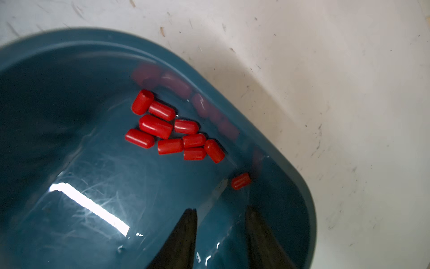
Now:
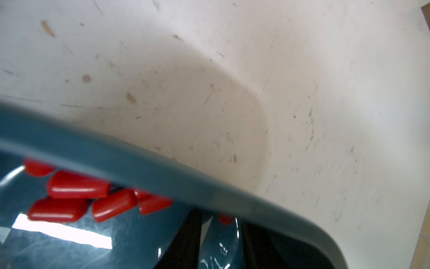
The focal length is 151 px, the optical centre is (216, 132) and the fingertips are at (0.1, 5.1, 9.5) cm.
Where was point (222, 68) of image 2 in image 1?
[257, 76]
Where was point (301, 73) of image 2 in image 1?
[317, 93]
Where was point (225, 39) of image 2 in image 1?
[263, 57]
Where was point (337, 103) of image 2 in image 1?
[345, 125]
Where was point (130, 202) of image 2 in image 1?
[179, 147]
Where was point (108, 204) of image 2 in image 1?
[166, 144]
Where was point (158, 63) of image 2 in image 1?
[217, 64]
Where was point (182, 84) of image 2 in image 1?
[228, 81]
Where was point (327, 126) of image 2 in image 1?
[333, 142]
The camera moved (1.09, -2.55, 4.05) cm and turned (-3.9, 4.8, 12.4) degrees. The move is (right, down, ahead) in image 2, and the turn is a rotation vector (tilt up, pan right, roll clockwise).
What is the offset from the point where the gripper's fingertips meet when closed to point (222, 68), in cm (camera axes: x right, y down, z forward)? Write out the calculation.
In image 1: (257, 76)
Lens distortion: small
Without the rotation = (257, 76) rotated by (3.9, -4.8, -12.4) degrees = (231, 59)
Parallax in x = 231 - 222 = 9 px, too small to triangulate
Depth: about 10.7 cm
Right of the camera: about 0.4 cm
Down from the camera: about -4.2 cm
Offset = (right, down, depth) - fingertips = (0.4, -4.2, 10.7) - (0.1, 5.1, 9.5) = (0.3, -9.3, 1.2) cm
Is that point where the fingertips would close? no
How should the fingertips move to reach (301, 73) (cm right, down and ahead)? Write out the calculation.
In image 1: (317, 93)
Lens distortion: small
Without the rotation = (317, 93) rotated by (3.9, -4.8, -12.4) degrees = (291, 65)
Parallax in x = 291 - 301 = -10 px
Pixels from centre = 291 - 216 = 75 px
Depth = (focal length * move right - pixels from centre * move ahead) / parallax = (151 * 1.09 - 75 * 4.05) / (-10) = (164.59 - 303.75) / (-10) = -139.16 / (-10) = 13.9 cm
Right of the camera: about 7.8 cm
Down from the camera: about -5.1 cm
Offset = (right, down, depth) - fingertips = (7.8, -5.1, 13.9) - (0.1, 5.1, 9.5) = (7.7, -10.2, 4.4) cm
Is that point where the fingertips would close? no
